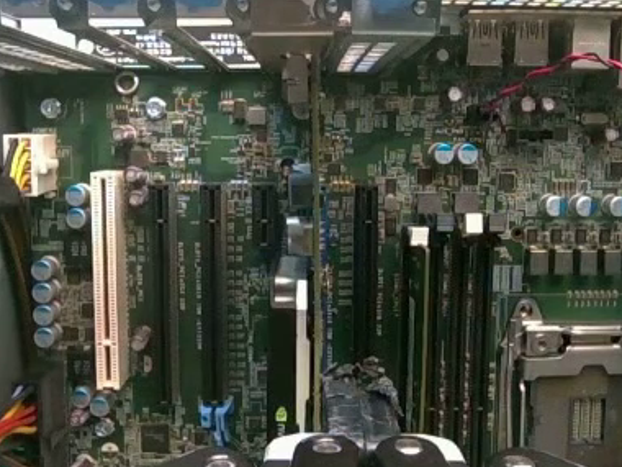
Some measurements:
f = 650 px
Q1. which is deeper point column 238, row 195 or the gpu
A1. point column 238, row 195

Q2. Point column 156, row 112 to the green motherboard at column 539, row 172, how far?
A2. 156 millimetres

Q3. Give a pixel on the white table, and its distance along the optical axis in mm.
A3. not in the image

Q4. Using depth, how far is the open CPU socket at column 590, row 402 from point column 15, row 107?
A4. 265 millimetres

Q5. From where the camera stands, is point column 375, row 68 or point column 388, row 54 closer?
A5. point column 388, row 54

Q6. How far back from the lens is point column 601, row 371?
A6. 270 millimetres

